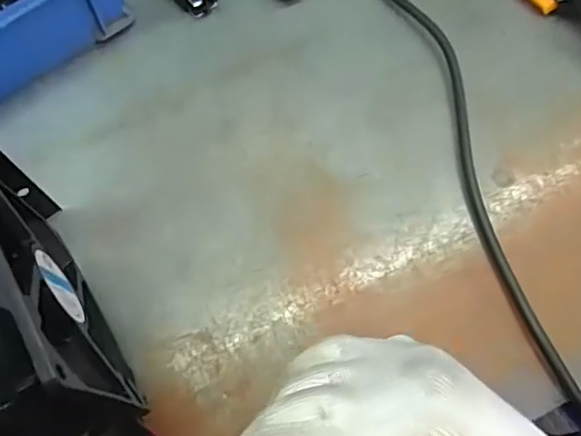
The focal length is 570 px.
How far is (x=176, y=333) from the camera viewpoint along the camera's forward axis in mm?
261

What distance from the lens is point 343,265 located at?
280mm

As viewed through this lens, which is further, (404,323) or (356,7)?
(356,7)

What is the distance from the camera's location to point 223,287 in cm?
27.6

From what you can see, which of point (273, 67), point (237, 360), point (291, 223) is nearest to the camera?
point (237, 360)

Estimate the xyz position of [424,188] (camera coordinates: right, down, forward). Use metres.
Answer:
(0.069, -0.016, 0.296)

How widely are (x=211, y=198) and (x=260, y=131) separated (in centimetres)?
4.7

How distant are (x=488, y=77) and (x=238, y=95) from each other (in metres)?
0.14

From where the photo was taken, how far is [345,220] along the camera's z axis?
288 mm

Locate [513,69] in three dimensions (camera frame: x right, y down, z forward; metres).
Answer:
(0.128, -0.085, 0.326)

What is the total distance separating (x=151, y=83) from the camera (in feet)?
1.08

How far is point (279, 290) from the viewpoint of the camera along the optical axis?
10.85 inches

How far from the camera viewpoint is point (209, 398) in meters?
0.25

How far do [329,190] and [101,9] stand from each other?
0.17 m

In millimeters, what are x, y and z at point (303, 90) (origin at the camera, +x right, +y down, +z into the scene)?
(7, -72, 318)

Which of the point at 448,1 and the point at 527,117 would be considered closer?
the point at 527,117

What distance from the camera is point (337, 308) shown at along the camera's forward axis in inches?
10.68

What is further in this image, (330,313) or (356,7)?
(356,7)

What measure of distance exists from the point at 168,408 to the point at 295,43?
0.21 m

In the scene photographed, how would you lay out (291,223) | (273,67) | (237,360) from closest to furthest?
(237,360) → (291,223) → (273,67)

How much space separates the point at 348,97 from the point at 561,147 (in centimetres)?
11.6

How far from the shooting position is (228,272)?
279mm
